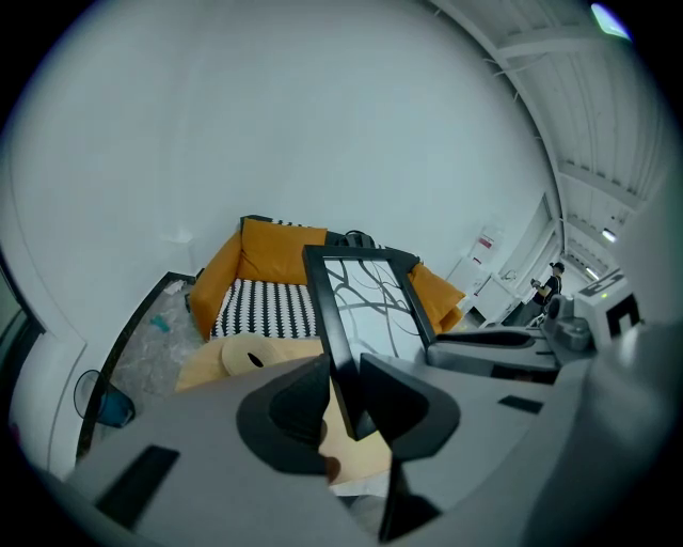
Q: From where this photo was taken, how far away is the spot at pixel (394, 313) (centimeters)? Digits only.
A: 13.9
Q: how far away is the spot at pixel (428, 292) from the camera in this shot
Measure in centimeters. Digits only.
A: 119.3
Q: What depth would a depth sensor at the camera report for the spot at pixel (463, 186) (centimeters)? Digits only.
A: 111.8
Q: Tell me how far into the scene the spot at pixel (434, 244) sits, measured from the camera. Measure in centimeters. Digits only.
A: 142.0
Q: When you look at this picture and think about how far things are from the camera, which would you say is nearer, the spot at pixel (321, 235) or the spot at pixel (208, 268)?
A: spot at pixel (208, 268)
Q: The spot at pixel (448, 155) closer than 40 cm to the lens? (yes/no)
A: No
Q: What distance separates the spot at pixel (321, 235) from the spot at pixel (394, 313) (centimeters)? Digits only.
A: 94.6
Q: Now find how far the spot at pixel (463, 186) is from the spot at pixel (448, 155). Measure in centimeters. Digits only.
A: 33.0
